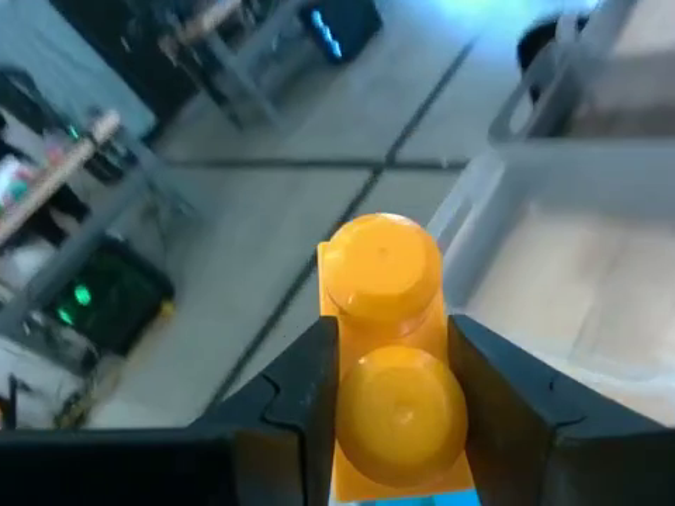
> dist the orange-yellow two-stud block at [384, 316] to pixel [238, 106]? Measure in cm. Round it. Say it as you would aloud.
three hundred ninety-nine centimetres
> dist pixel [360, 144] to pixel [296, 287]? Measure in cm. Round it. Say it as you would aloud.
ninety-seven centimetres
> dist pixel [94, 34] to pixel [526, 361]? Measure in cm. Round it. Say it as you would aloud.
four hundred sixty centimetres
> dist pixel [92, 159] to pixel [353, 443]? Measure in cm. Round it. Say it as you would aloud.
three hundred eight centimetres
